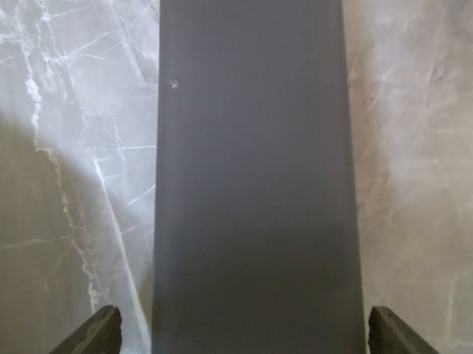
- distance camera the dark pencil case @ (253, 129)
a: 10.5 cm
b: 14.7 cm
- a: 10.5 cm
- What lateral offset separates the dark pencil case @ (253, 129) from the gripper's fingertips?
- 0.5 cm to the right
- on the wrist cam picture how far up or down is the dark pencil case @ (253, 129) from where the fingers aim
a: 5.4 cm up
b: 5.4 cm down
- a: 5.4 cm up
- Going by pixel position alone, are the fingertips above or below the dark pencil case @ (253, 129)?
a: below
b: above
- a: below
